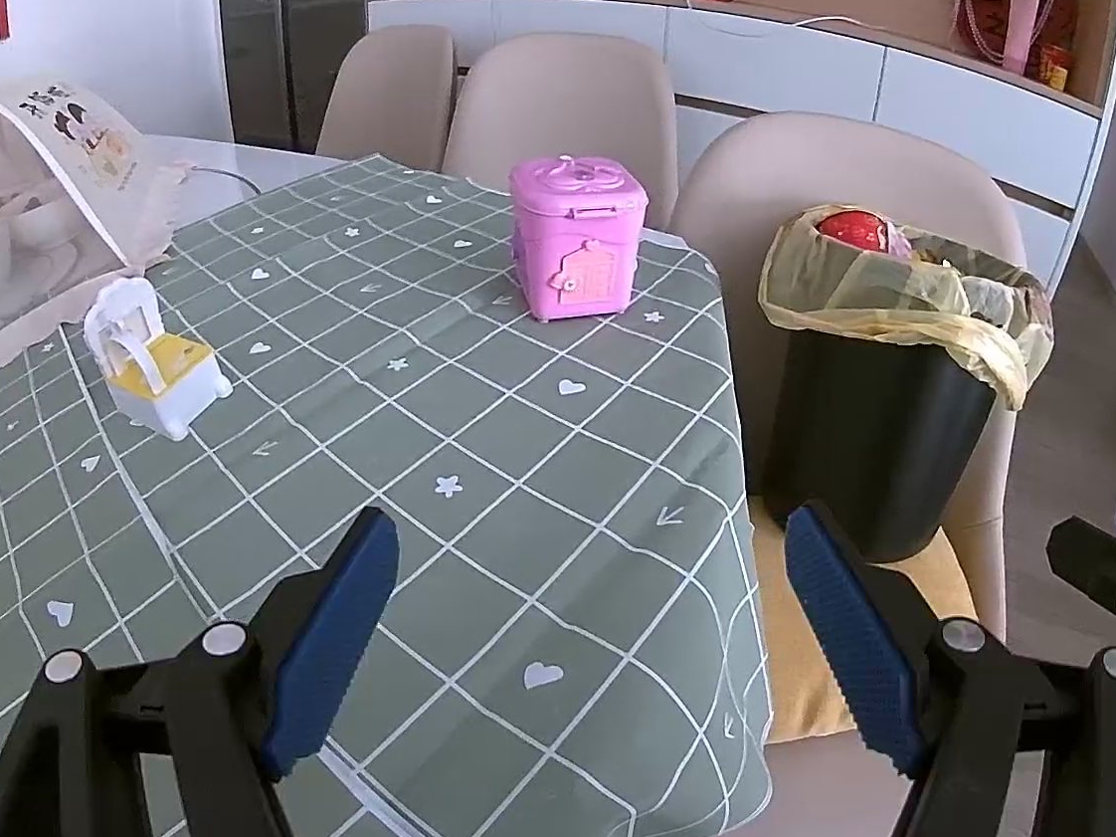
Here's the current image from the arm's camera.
Now find how far the white-and-yellow toy chair near (150,371) is from the pink toy box near (578,237). I get 268 mm.
Tell me the distance between the green checked tablecloth near (417,444) and the black trash bin near (879,439). The distance is about 343 mm.
Give me the width of the pink toy box near (578,237), please. Around 83 mm, I'd say.
